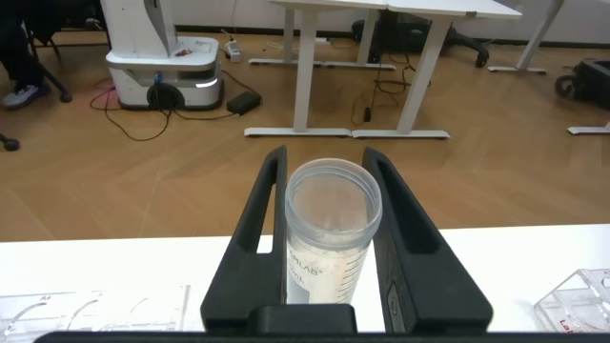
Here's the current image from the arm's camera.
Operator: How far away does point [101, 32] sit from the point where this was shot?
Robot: 2512 mm
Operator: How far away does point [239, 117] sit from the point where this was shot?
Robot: 1799 mm
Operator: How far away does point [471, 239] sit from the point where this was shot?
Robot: 365 mm
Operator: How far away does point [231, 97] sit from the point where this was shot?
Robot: 1961 mm
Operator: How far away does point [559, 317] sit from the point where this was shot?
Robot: 294 mm
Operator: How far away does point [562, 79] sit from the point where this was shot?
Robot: 2542 mm
